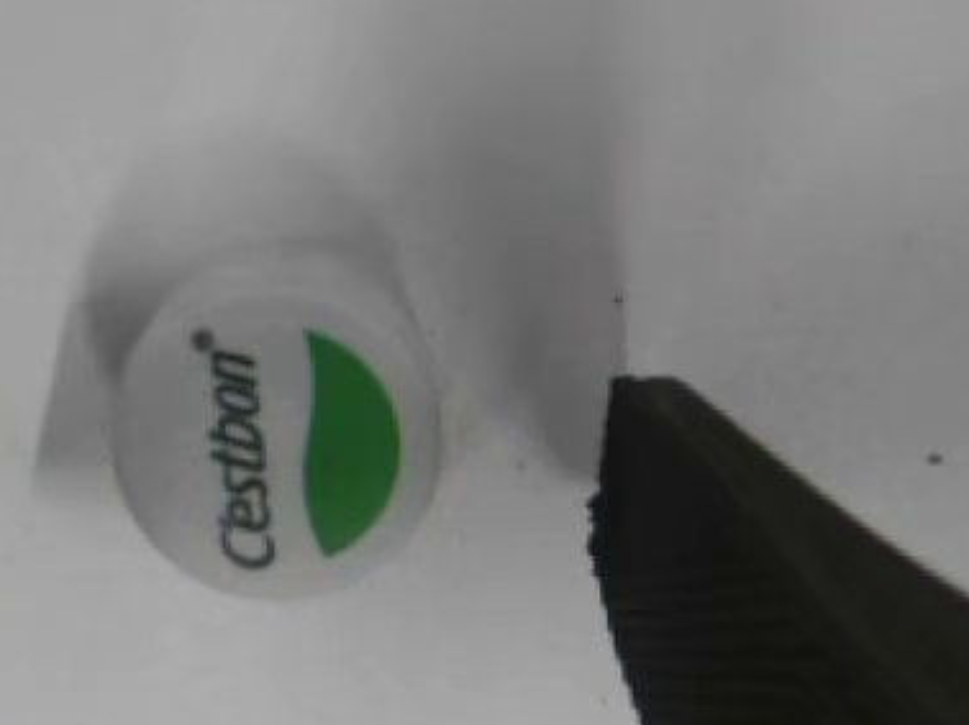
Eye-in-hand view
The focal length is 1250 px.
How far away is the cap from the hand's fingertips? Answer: Around 1.3 centimeters, I'd say.
